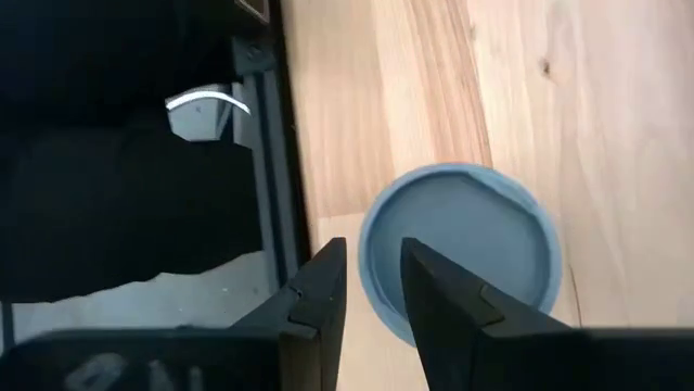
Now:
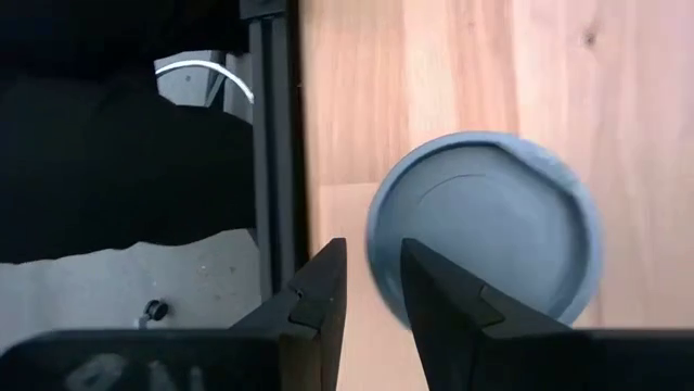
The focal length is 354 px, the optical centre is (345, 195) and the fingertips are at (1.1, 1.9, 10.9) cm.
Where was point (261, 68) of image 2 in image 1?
[258, 115]
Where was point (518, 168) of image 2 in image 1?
[487, 194]
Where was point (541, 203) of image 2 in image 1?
[508, 223]
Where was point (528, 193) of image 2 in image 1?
[497, 215]
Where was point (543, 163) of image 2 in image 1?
[508, 189]
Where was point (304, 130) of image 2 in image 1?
[299, 167]
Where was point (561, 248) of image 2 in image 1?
[527, 261]
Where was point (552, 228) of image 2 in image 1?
[519, 245]
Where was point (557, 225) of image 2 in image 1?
[523, 241]
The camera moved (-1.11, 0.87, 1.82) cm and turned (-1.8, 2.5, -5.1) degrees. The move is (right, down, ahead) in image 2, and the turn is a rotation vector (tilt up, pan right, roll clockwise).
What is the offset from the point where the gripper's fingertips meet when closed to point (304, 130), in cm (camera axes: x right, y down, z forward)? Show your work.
In image 1: (299, 167)
Lens distortion: small
Corrected for the turn = (299, 167) rotated by (1.8, -2.5, 5.1) degrees = (286, 151)
Disparity in y = 151 - 130 = 21 px
Pixels from centre = 151 - 195 = -44 px
Depth = (focal length * move down - pixels from centre * move ahead) / disparity = (354 * 0.87 - (-44) * 1.82) / 21 = (307.98 - (-80.08)) / 21 = 388.06 / 21 = 18.5 cm
Right of the camera = (x - centre x) * depth / focal length = (304 - 345) * 18.5 / 354 = -2.1 cm
Down from the camera = (y - centre y) * depth / focal length = (130 - 195) * 18.5 / 354 = -3.4 cm
Offset = (right, down, depth) - fingertips = (-2.1, -3.4, 18.5) - (1.1, 1.9, 10.9) = (-3.2, -5.3, 7.6) cm
If I closed now, would that point be between the fingertips? no
